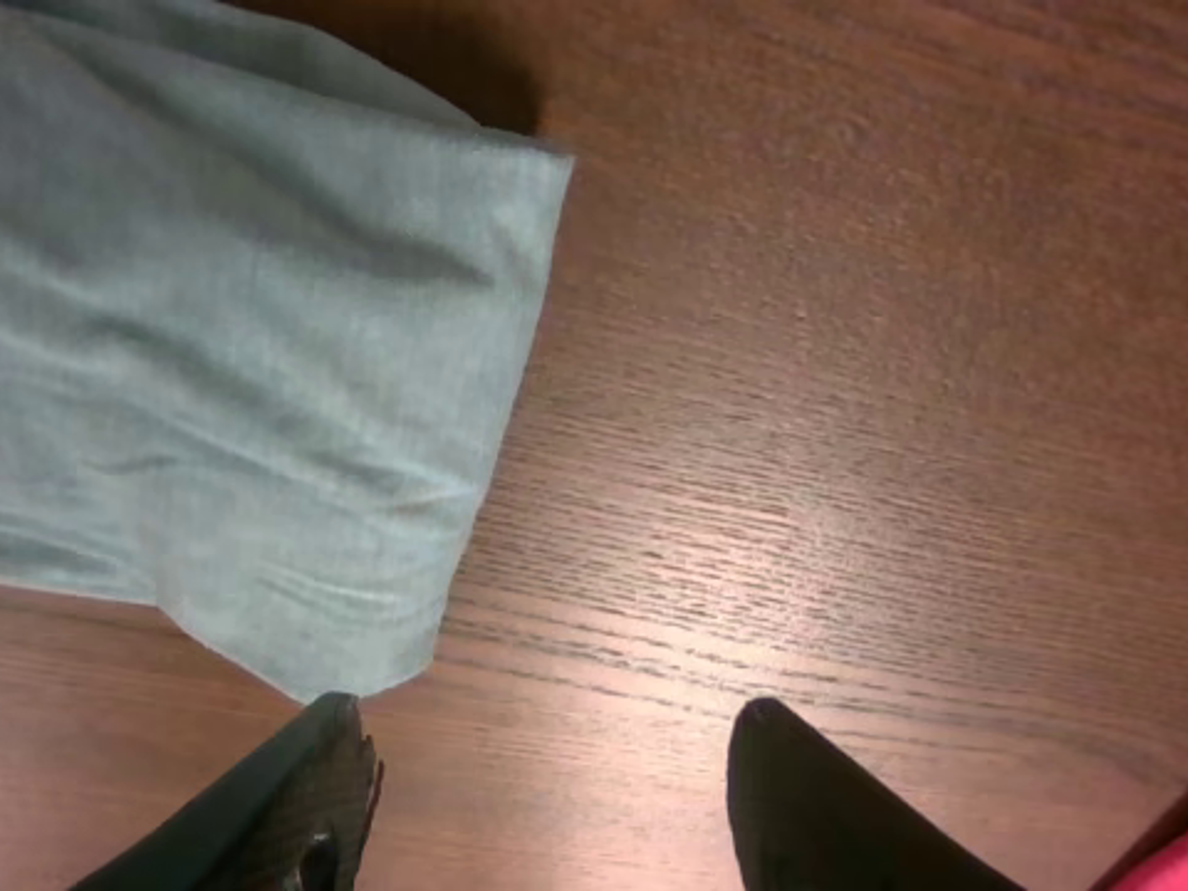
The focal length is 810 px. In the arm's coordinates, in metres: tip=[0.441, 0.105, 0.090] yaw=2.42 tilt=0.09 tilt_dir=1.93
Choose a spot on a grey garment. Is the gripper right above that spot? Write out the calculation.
Grey garment: at (152, 248)
Going straight down, the gripper lands at: (513, 417)
Offset right in the image ≈ -0.067 m
Offset up in the image ≈ 0.038 m
Image right, in the arm's axes = (cos(yaw), sin(yaw)) = (cos(2.42), sin(2.42)) = (-0.751, 0.661)
Image up, in the arm's axes = (-sin(yaw), cos(yaw)) = (-0.661, -0.751)
Move = offset right × image right + offset up × image up = -0.067 × (-0.751, 0.661) + 0.038 × (-0.661, -0.751) = (0.025, -0.073) m
New position = tip + move = (0.441, 0.105) + (0.025, -0.073) = (0.466, 0.032) m
Length of the move = √(0.025² + (-0.073)²) = 0.077 m
Lined up (within 0.02 m)? 0.077 ≥ 0.02, so no
